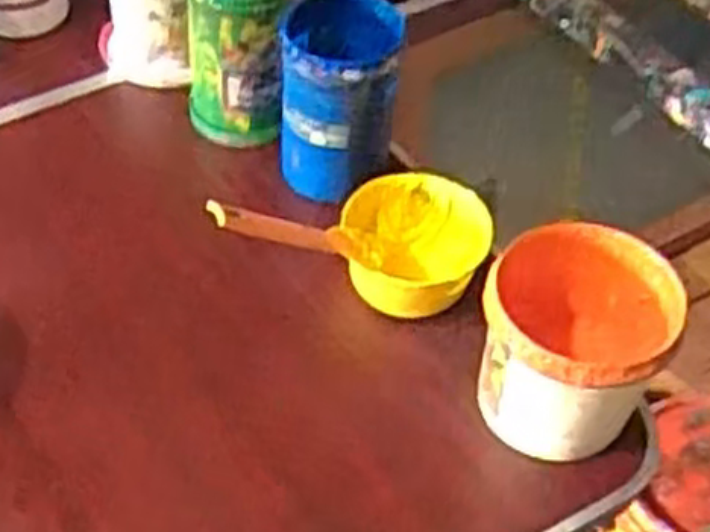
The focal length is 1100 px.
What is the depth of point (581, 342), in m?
0.720
